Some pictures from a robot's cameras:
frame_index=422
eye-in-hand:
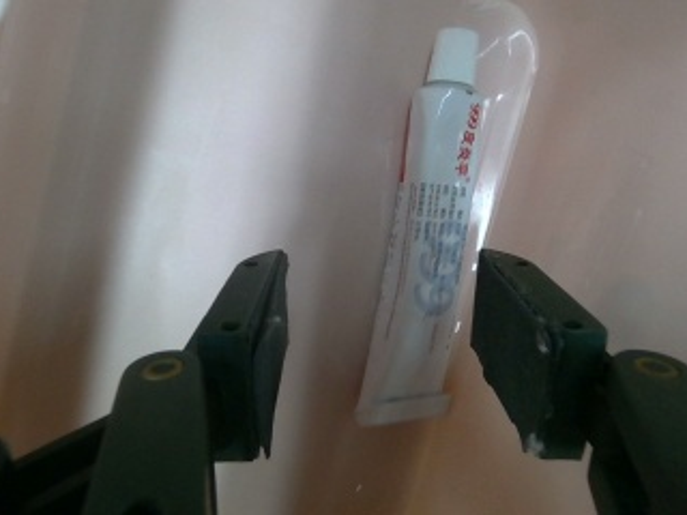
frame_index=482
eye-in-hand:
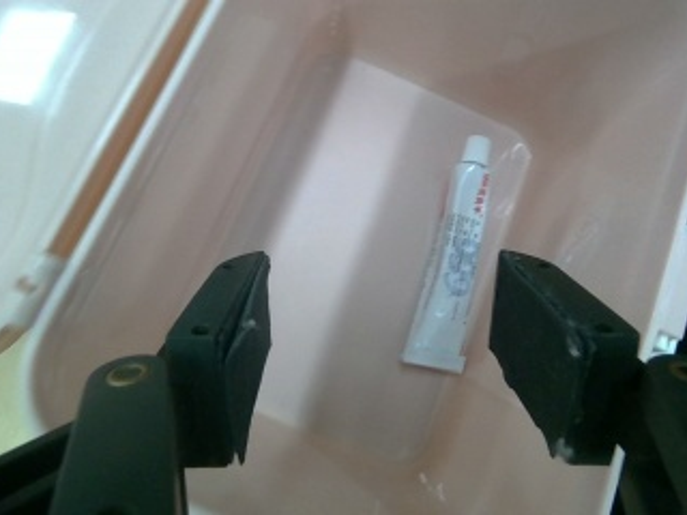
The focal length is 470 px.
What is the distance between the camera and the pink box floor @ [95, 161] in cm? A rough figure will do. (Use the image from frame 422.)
Its depth is about 13 centimetres.
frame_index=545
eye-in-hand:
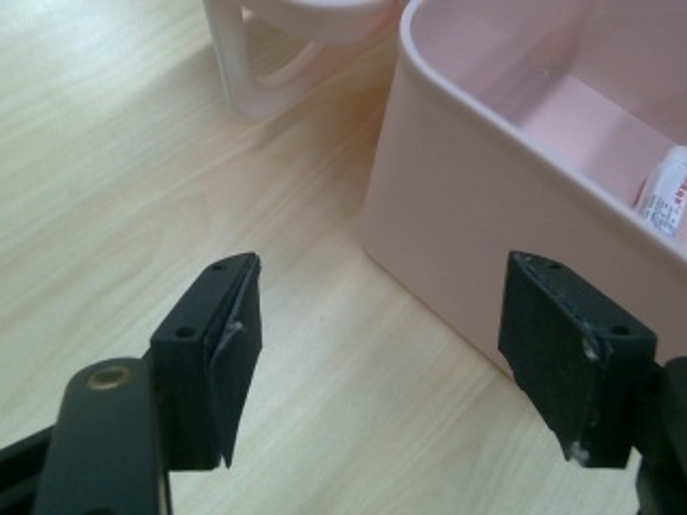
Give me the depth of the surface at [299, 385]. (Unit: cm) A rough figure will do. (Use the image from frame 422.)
Depth: 16 centimetres.
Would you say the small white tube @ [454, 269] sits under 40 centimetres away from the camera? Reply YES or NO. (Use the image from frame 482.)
YES
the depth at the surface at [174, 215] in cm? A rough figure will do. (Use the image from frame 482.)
The surface at [174, 215] sits about 18 centimetres away.
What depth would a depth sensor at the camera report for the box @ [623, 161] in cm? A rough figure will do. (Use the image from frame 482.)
Roughly 19 centimetres from the viewpoint.
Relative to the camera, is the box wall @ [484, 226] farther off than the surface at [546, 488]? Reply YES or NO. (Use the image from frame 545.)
NO
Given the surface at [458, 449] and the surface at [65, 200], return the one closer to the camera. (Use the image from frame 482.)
The surface at [65, 200] is nearer the lens.
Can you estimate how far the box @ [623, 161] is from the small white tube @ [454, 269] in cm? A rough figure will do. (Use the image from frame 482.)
Approximately 9 centimetres.
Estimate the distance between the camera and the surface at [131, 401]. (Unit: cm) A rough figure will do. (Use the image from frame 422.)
6 centimetres, roughly.
